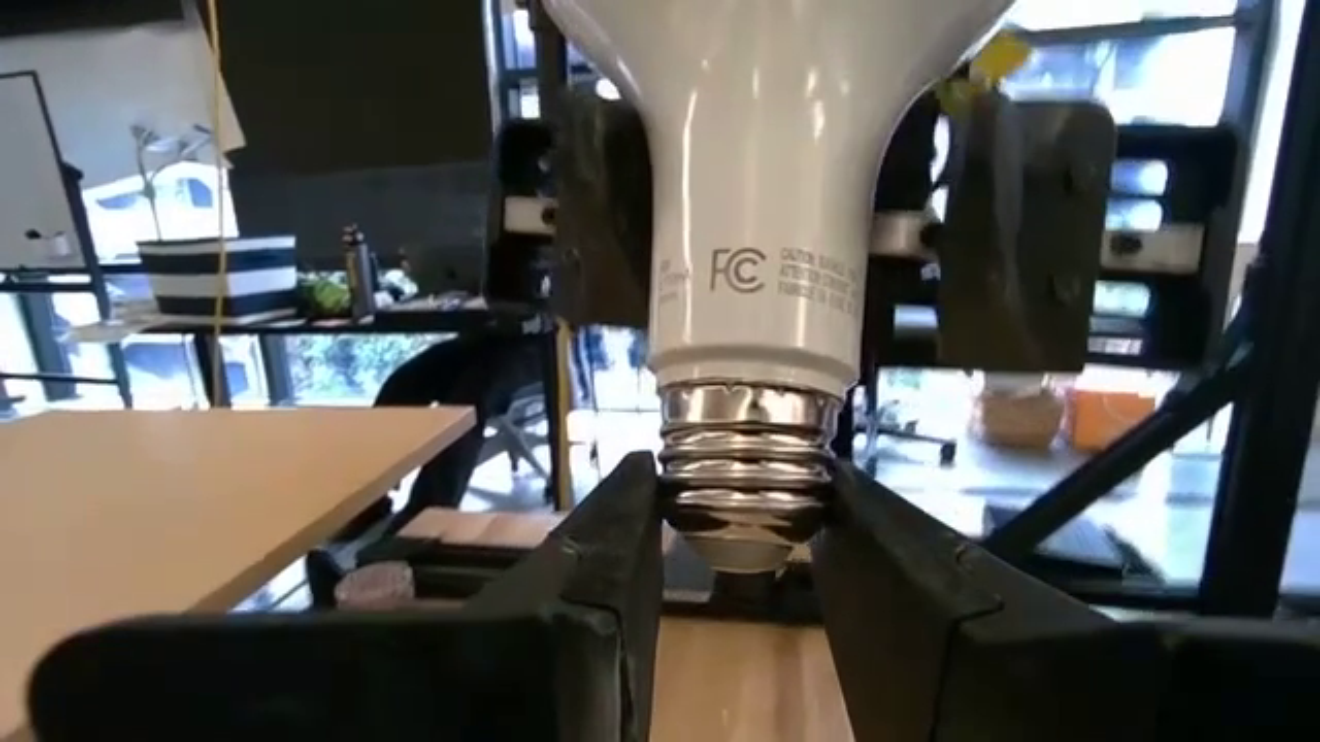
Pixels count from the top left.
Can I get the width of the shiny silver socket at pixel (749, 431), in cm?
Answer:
2.5 cm
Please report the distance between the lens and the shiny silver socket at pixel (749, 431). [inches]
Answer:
3.9 in
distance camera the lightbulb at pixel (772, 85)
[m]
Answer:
0.096 m
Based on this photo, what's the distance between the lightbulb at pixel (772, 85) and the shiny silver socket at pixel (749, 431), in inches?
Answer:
2.0 in
